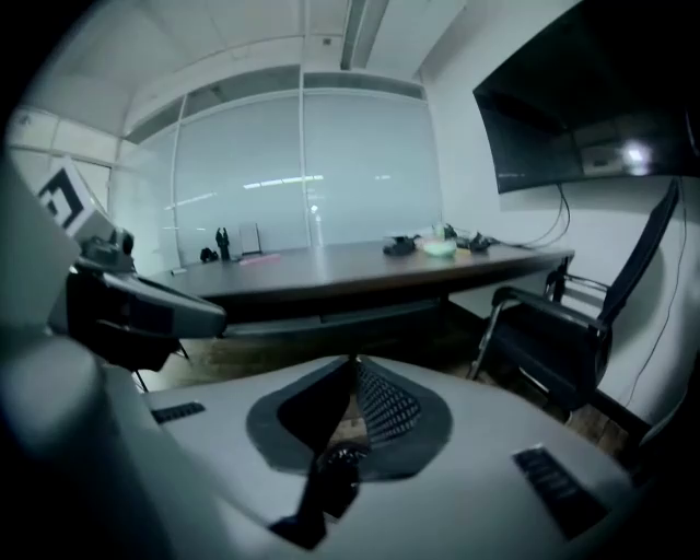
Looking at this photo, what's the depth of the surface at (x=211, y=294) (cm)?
23.4
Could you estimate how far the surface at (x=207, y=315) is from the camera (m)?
0.107
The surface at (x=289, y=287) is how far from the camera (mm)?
254
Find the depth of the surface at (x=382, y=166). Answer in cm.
129.2
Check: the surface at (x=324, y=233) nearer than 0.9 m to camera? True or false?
false
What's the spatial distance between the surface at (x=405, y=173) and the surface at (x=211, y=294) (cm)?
163.6
